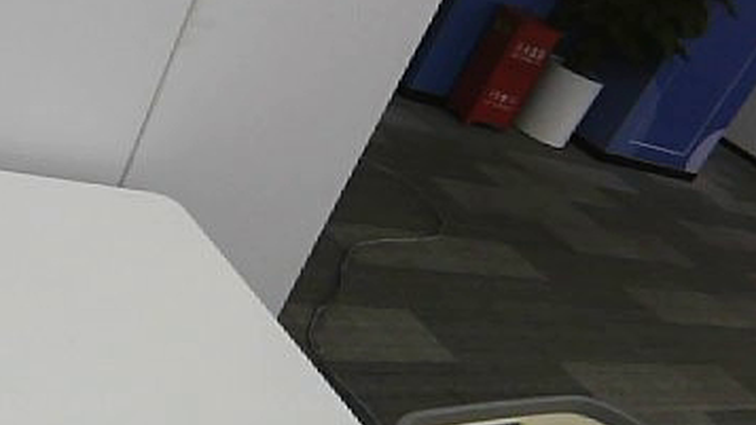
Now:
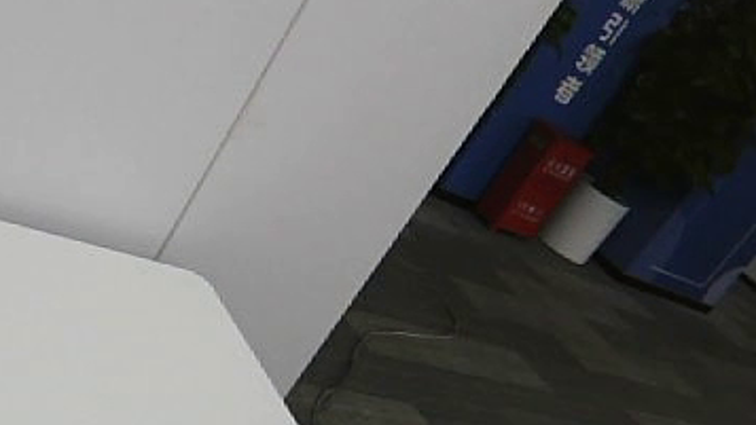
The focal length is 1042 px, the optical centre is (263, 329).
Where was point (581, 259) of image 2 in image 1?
[559, 142]
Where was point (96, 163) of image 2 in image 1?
[39, 88]
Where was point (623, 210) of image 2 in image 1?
[597, 87]
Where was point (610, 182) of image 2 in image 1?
[581, 61]
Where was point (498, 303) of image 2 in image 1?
[482, 198]
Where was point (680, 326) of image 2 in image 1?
[667, 198]
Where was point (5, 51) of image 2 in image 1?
out of view
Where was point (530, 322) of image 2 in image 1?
[516, 213]
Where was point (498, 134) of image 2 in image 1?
[461, 24]
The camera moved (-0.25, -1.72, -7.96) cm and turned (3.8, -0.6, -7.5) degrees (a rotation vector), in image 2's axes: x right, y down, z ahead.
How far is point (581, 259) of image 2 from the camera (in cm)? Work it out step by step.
In image 1: (559, 142)
Lens distortion: small
Corrected for the turn = (559, 142) rotated by (-3.8, 0.6, 7.5) degrees = (586, 252)
Disparity in y = 252 - 259 = -7 px, too small to triangulate
Estimated depth ≈ 539.9 cm
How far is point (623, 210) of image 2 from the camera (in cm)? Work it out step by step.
In image 1: (597, 87)
Lens distortion: small
Corrected for the turn = (597, 87) rotated by (-3.8, 0.6, 7.5) degrees = (629, 204)
Disparity in x = 629 - 623 = 6 px, too small to triangulate
Estimated depth ≈ 524.5 cm
